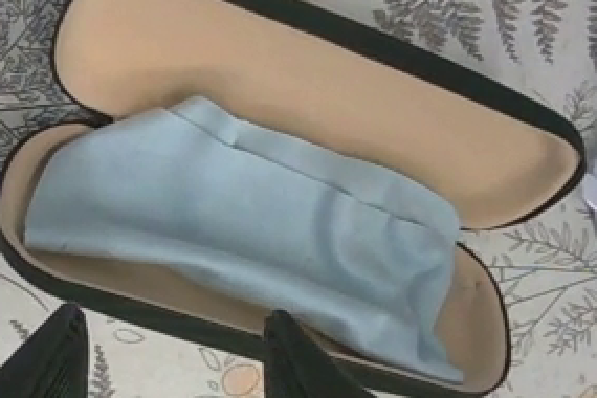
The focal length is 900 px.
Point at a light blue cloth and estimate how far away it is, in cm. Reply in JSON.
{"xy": [189, 191], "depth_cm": 26.4}
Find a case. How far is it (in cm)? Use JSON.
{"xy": [170, 32], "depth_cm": 24.6}
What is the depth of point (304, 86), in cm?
26.9
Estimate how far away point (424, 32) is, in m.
0.291
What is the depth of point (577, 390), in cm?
32.5
